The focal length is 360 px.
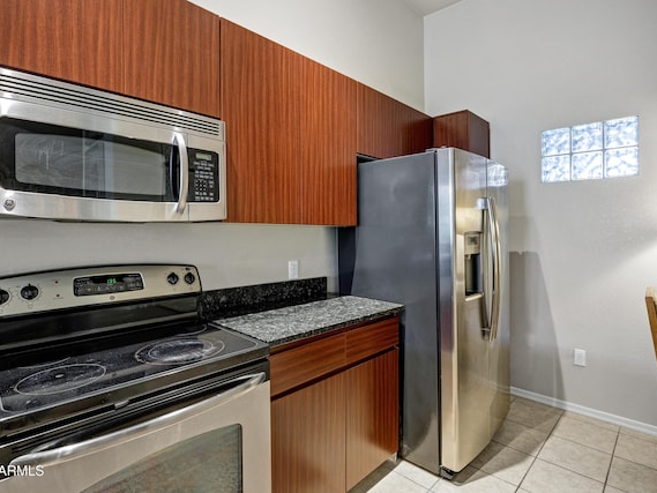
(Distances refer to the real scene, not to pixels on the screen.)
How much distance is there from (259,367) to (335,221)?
3.35 feet

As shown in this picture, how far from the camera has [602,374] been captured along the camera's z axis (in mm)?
2574

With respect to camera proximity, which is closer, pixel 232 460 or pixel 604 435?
pixel 232 460

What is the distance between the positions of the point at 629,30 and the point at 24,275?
11.9 feet

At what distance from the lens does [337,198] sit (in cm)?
213

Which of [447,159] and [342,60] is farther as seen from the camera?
[342,60]

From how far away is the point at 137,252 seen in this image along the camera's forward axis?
164 centimetres

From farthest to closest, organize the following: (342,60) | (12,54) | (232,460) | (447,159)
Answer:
1. (342,60)
2. (447,159)
3. (232,460)
4. (12,54)

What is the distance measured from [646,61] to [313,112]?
2.24 meters

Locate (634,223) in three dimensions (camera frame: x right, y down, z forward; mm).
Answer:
(2047, -154, 2425)

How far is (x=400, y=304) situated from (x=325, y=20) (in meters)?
2.01

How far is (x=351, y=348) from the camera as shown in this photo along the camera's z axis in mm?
1782

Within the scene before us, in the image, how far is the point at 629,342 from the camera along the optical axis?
246cm

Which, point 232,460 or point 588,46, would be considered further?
point 588,46

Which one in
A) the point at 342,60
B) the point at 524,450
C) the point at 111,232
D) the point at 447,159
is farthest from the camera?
the point at 342,60

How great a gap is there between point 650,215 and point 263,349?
8.58ft

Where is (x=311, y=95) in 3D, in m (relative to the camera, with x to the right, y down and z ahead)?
(-0.09, -0.81, 1.94)

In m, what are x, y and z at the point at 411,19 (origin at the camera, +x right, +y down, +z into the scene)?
(0.76, -2.07, 3.31)

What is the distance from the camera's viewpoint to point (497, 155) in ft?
9.92

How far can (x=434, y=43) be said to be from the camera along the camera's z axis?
3.38m

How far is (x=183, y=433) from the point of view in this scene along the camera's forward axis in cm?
112

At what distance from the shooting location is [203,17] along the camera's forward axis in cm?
149

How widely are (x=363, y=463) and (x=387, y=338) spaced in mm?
637
